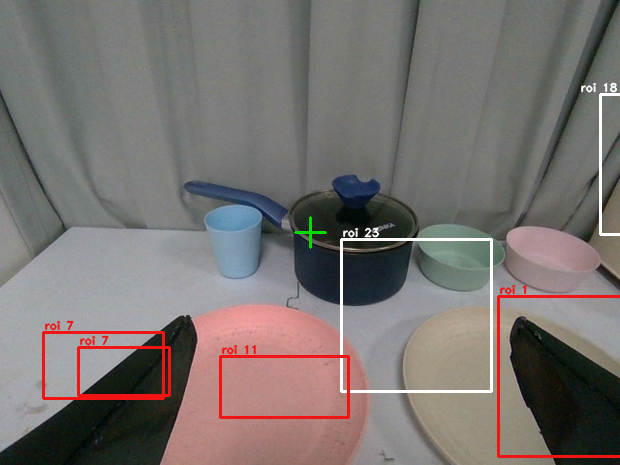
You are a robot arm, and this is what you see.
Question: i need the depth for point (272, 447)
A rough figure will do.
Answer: 33 cm

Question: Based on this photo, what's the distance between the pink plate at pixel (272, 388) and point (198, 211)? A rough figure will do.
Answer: 33 cm

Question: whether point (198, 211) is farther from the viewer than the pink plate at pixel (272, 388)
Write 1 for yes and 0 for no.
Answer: 1

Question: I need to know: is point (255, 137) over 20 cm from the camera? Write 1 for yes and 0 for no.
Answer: 1

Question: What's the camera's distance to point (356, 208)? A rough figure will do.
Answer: 49 cm

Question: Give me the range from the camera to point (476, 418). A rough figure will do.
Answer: 35 cm

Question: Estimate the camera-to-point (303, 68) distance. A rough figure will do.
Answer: 49 cm

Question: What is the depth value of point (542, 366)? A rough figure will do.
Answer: 9 cm

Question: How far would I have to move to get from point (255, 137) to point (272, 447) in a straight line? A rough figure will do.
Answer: 38 cm

